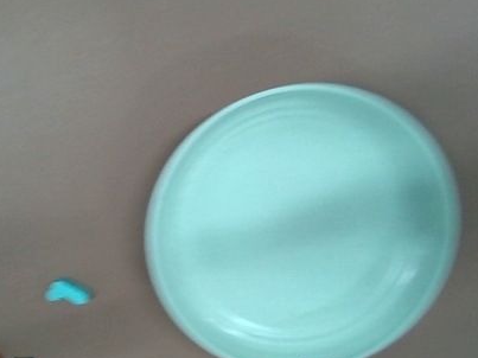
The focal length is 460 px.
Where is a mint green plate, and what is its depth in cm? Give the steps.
Location: (303, 219)
Edge pixels: (145, 250), (458, 205)
Apparent size = sqrt((458 - 145)^2 + (250 - 205)^2) = 316 px
Physical size ≈ 20.2 cm
Depth = focal length * physical size / apparent size = 460 * 20.2 / 316 = 29.4 cm
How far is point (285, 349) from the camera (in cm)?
33.6
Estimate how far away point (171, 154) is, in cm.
30.8
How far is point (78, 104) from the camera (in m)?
0.30
